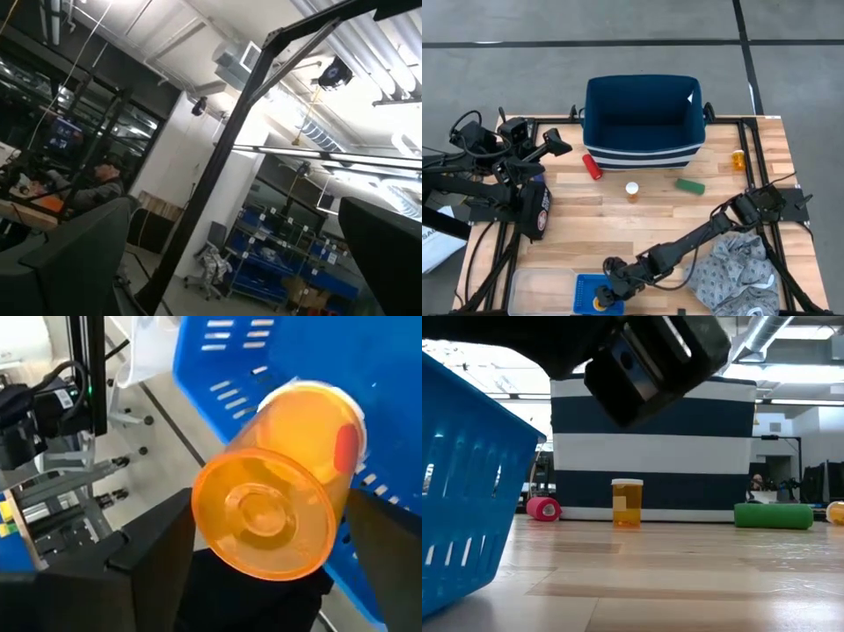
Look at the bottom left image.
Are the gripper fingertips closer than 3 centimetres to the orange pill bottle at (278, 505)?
yes
